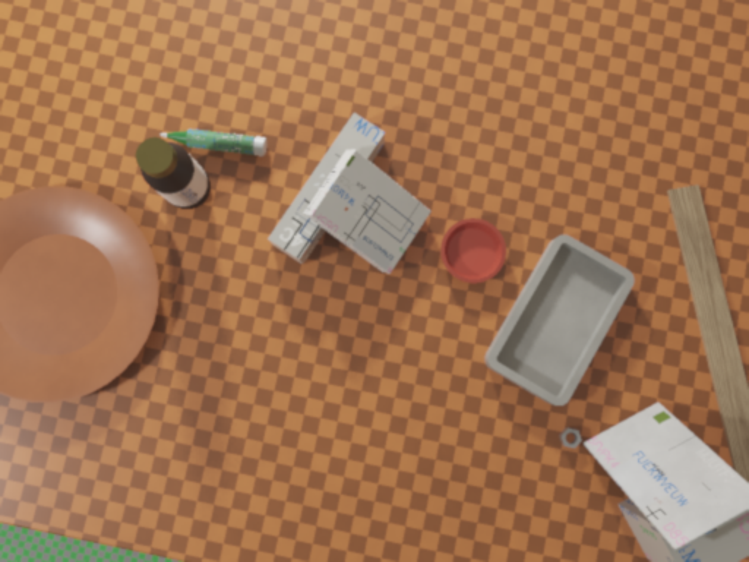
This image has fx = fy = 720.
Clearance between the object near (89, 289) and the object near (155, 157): 3.5cm
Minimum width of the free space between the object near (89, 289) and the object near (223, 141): 7.7cm
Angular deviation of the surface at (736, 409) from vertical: 90 degrees
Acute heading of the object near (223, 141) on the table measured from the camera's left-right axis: 7 degrees
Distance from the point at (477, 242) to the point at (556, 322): 10.3cm
